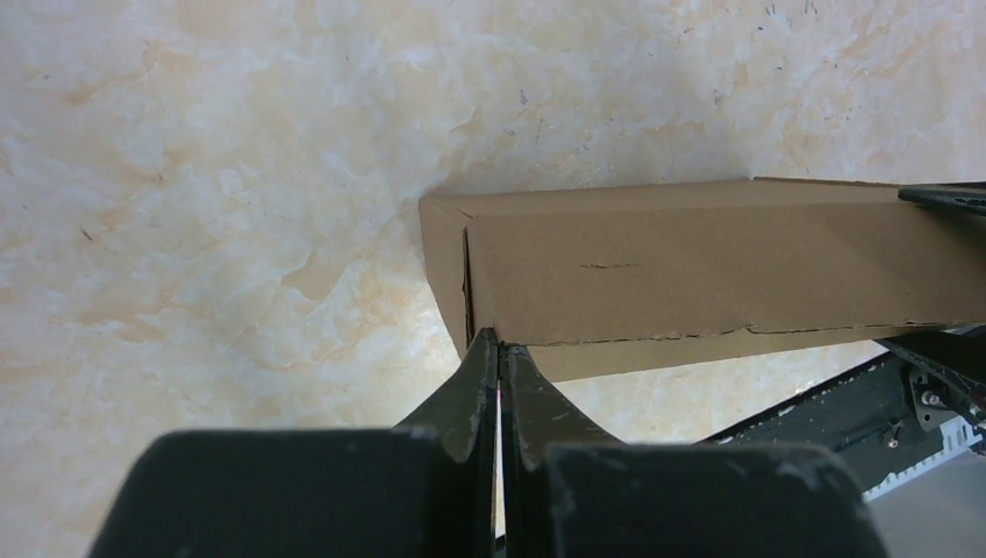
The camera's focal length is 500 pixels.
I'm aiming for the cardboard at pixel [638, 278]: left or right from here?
right
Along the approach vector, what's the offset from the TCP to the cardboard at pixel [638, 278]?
around 26 millimetres
